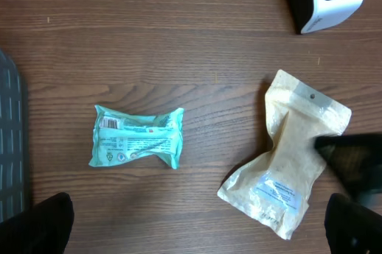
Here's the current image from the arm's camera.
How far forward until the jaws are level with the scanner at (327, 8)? Estimated 31.8 cm.
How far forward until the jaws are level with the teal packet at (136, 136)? Estimated 20.8 cm.
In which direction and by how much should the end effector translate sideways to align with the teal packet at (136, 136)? That's 8.0 cm left.
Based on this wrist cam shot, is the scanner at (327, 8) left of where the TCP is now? no
